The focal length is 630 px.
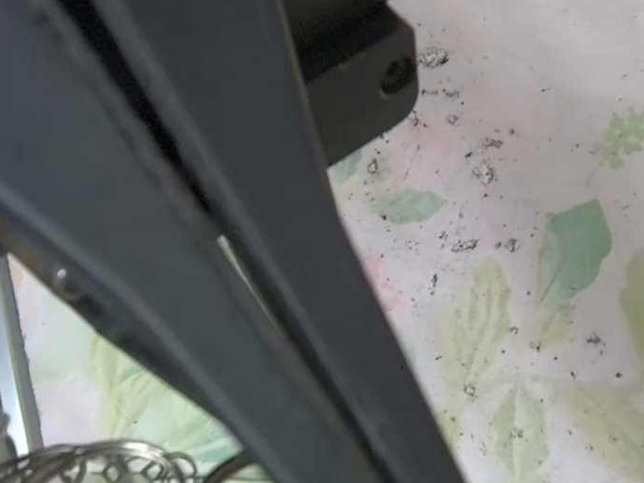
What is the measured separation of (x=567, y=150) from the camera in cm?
29.6

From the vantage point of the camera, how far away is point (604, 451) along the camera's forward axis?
243mm

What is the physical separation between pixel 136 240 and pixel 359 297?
0.019 m

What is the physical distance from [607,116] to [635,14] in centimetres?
5.9

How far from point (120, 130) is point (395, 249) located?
25.0 centimetres

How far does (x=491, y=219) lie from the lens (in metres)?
0.294

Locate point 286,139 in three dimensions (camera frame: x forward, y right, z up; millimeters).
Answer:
(59, -3, 8)

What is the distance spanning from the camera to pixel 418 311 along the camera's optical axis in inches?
11.30

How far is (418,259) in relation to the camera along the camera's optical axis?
0.296 meters

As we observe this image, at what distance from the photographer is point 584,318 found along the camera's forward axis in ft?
0.868

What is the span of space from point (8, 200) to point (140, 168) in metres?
0.011

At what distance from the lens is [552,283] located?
10.80 inches

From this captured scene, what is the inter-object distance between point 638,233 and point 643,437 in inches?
3.36

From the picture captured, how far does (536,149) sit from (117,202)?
0.906 feet

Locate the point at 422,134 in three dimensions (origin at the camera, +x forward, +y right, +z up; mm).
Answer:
(321, 53, 50)

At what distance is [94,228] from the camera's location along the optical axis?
0.056 metres

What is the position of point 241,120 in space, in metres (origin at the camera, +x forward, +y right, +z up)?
(0.059, -0.007, 0.010)

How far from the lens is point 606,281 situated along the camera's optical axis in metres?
0.268
